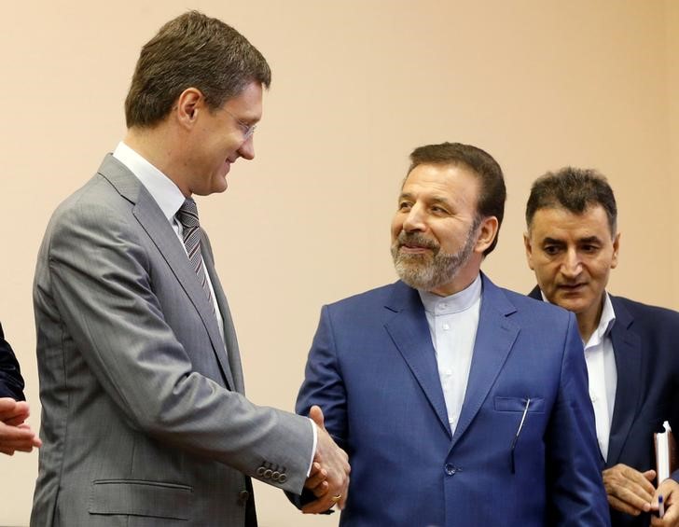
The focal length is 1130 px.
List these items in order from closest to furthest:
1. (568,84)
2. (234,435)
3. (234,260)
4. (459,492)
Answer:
1. (234,435)
2. (459,492)
3. (234,260)
4. (568,84)

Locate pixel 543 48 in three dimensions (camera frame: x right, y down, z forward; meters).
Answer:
(0.92, -0.97, 5.10)

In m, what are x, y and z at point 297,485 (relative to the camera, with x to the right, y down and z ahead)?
(-0.08, 0.45, 2.31)

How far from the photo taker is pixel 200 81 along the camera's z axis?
2455mm

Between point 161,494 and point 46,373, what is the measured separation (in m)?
0.35

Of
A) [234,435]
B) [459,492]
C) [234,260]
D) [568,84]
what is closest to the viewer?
[234,435]

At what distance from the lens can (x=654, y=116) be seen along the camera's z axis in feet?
17.4

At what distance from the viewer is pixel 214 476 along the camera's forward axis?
7.71 ft

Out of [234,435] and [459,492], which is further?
[459,492]

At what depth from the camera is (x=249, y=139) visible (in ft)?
8.43

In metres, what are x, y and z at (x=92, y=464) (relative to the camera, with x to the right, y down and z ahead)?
(-0.48, 0.39, 2.22)

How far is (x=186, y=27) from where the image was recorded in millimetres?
2500

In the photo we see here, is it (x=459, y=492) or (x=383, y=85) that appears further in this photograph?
(x=383, y=85)

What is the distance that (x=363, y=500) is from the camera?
272 cm

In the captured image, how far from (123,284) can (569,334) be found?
1236mm

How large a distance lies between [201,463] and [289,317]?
7.01ft

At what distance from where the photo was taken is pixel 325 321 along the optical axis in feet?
9.53

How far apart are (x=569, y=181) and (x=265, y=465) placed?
64.2 inches

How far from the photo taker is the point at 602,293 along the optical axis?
3.40 metres

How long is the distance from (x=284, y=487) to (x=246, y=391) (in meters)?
2.04

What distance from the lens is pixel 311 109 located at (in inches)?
179

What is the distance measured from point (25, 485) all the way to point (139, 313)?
198 cm

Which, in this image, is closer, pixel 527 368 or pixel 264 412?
pixel 264 412
